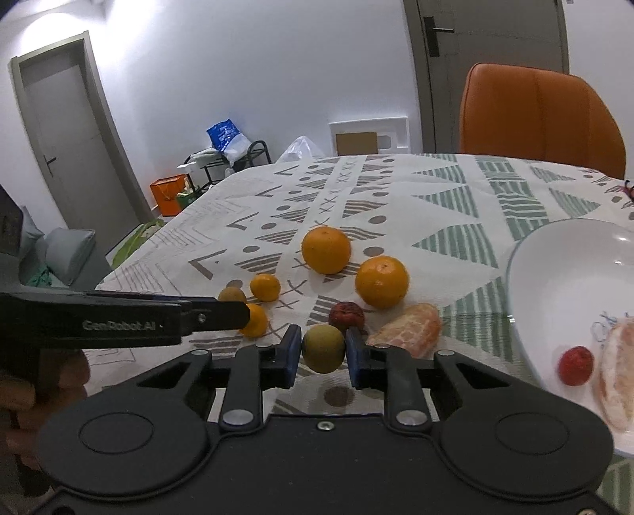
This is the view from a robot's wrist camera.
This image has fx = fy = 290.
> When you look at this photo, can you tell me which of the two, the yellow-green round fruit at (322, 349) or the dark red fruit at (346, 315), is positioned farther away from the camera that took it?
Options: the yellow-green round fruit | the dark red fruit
the dark red fruit
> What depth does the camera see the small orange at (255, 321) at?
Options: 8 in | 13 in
8 in
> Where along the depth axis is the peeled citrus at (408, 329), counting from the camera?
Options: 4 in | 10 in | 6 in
6 in
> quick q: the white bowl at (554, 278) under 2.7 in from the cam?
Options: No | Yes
No
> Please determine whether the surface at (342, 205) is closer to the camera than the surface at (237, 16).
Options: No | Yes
Yes
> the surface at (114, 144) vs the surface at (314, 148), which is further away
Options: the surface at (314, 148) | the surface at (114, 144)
the surface at (114, 144)
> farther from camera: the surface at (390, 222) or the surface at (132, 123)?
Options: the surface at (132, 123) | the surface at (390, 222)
the surface at (132, 123)
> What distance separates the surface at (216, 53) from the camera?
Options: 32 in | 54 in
54 in
